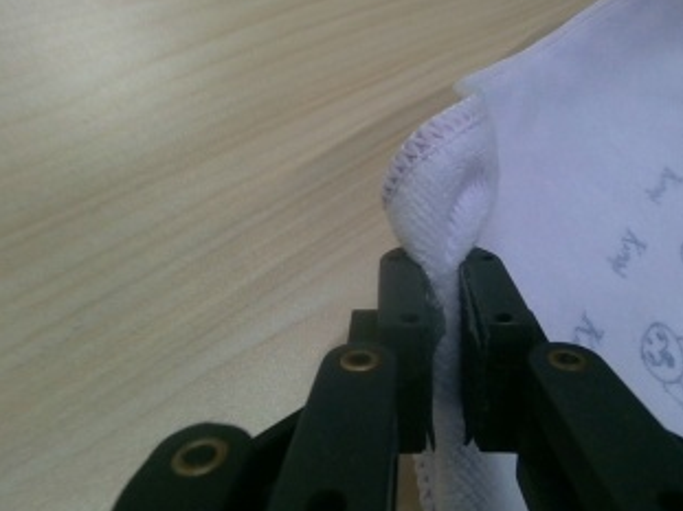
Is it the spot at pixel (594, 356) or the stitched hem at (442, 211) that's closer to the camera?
The spot at pixel (594, 356).
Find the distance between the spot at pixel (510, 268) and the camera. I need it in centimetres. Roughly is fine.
15cm.
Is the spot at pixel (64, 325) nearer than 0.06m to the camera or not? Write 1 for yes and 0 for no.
0
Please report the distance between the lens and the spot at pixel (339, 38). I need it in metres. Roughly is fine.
0.21m.
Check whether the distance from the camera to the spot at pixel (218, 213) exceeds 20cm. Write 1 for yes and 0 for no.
0
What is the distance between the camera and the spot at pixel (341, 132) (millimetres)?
179mm.
